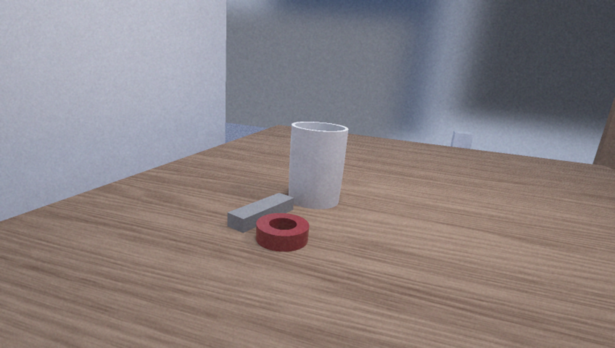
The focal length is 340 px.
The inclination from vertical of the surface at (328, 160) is 1°.
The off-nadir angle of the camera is 73°.
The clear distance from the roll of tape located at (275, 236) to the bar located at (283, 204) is 0.012 meters.
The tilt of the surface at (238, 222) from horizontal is 90°.
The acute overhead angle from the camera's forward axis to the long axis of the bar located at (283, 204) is 33°.
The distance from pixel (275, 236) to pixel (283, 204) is 0.097 meters.
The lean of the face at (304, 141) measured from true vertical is 0°.
